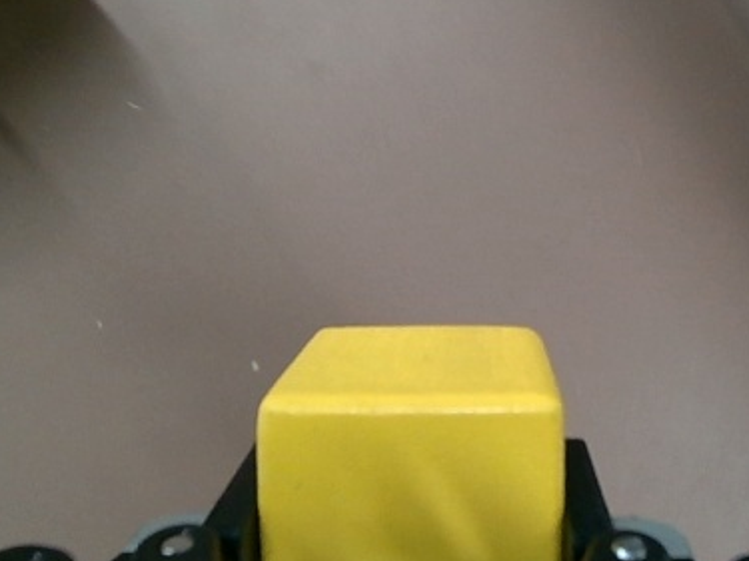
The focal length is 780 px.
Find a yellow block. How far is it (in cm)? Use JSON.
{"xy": [408, 444], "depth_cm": 12.8}
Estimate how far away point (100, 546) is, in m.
0.507
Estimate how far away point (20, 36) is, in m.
0.490
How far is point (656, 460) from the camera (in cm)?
56.0
